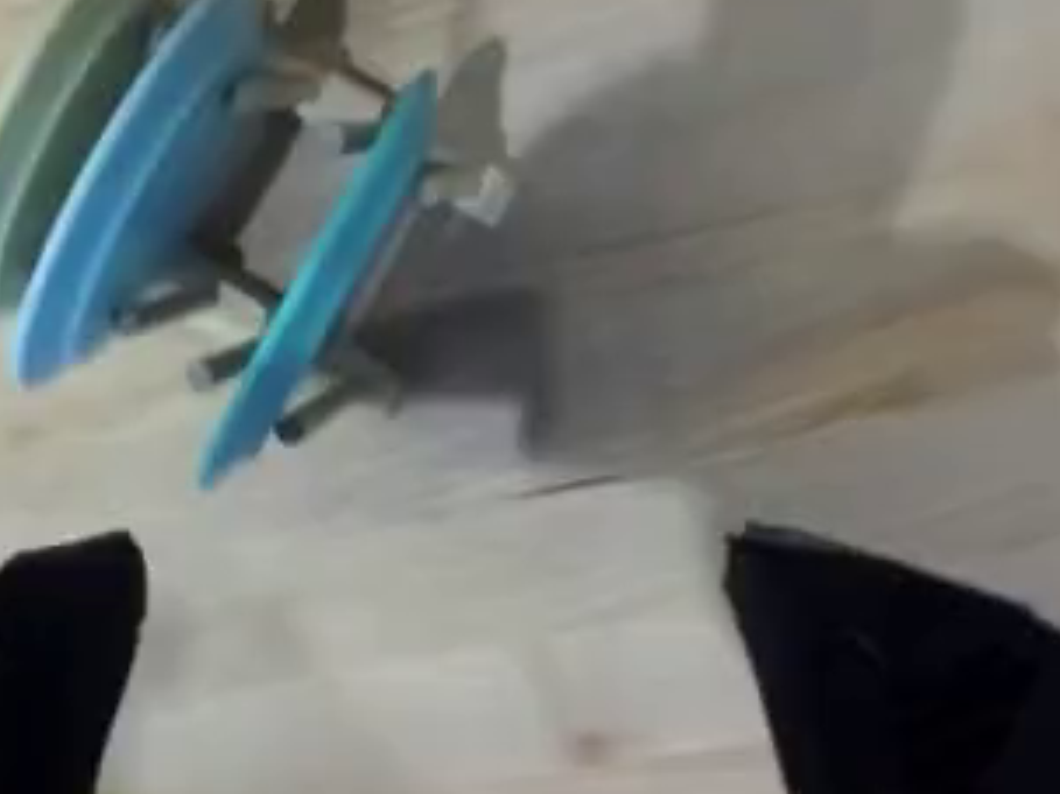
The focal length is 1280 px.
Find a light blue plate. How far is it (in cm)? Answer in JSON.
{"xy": [180, 138], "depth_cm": 27.9}
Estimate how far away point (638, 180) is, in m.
0.354
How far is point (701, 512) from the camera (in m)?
0.375
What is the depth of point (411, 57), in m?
0.358
